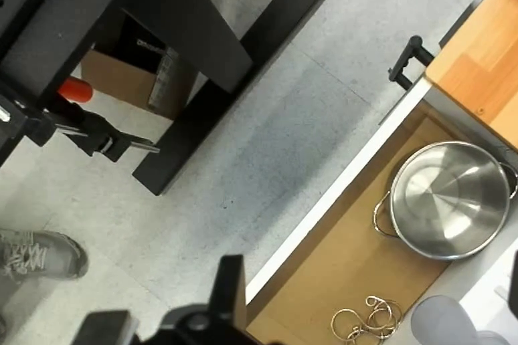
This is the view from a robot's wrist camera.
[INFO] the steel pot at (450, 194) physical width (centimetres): 12
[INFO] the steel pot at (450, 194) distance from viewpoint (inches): 21
